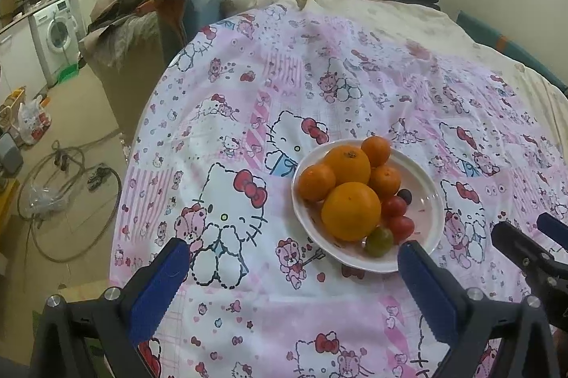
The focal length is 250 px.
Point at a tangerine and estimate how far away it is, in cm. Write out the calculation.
Location: (350, 214)
Edge pixels: (329, 233), (372, 190)
Span in the image = √((372 - 329)² + (233 - 190)²) = 61 px
Actual span ≈ 6.3 cm
Depth = focal length · actual span / span in the image = 250 · 6.3 / 61 = 25.8 cm
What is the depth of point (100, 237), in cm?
67.4
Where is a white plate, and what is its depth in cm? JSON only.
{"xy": [426, 211], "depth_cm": 28.9}
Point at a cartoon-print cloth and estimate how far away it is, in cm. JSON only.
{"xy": [268, 324], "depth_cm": 18.8}
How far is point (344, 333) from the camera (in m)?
0.192
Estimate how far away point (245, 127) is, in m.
0.345
